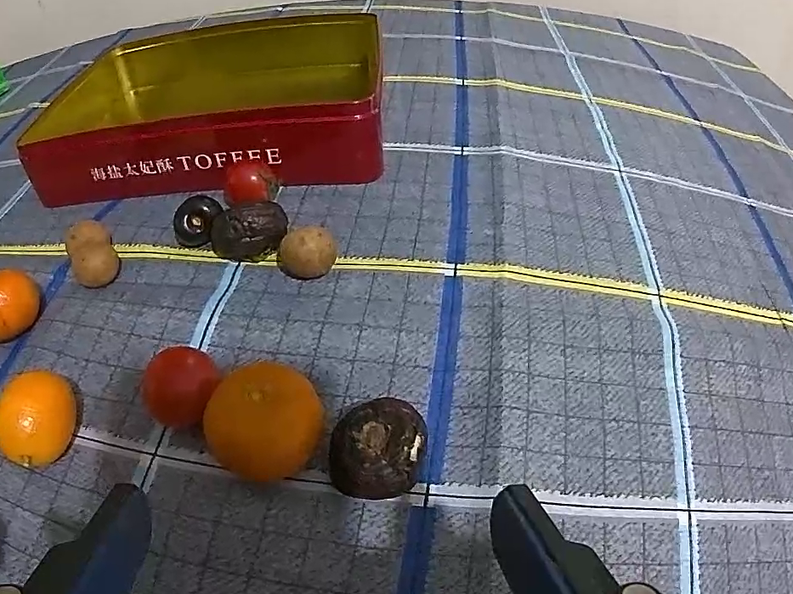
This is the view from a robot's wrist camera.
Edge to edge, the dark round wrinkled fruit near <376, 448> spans 3.2 centimetres.
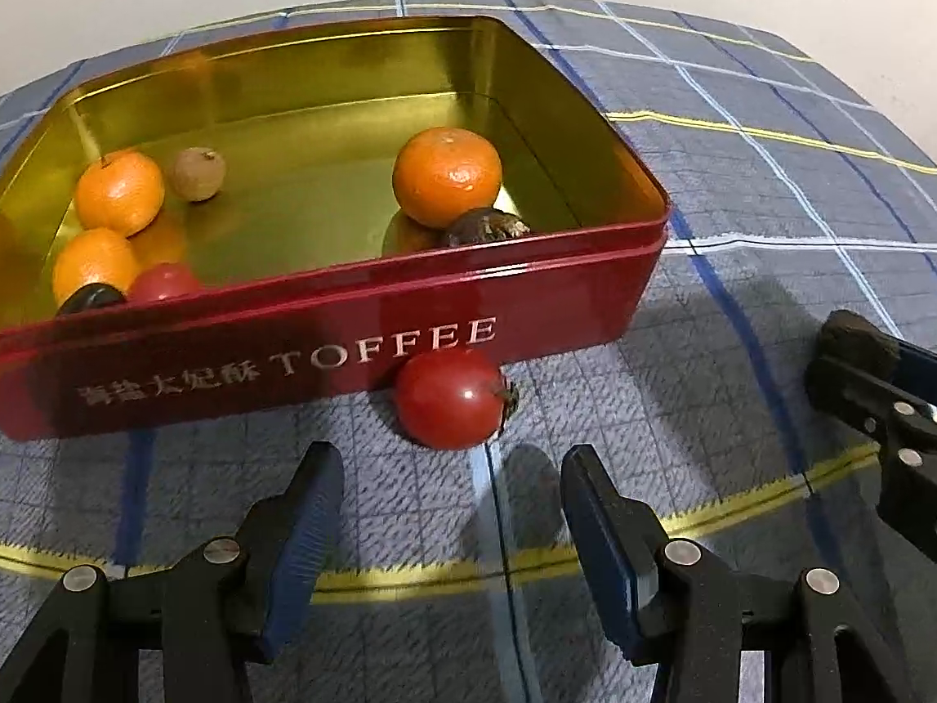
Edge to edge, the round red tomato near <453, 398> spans 3.0 centimetres.
